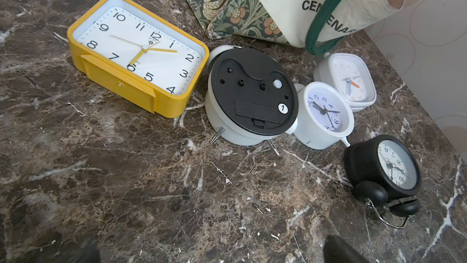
If the grey round clock seen at <252, 97> were mistakenly moved to exactly where the black twin-bell clock seen at <386, 170> is, would it shift to the left or right?
right
To drag the white square clock seen at <347, 80> away from the yellow rectangular clock seen at <135, 58>, should I pull it leftward in the picture?
no
If the grey round clock seen at <252, 97> is pushed straight away from the black twin-bell clock seen at <386, 170>, which way does the grey round clock seen at <252, 97> slide in the image, left or right?
left
Pushing the small white round clock seen at <325, 114> from its right side in the image, would it travel toward the edge or the middle of the photo?
the middle
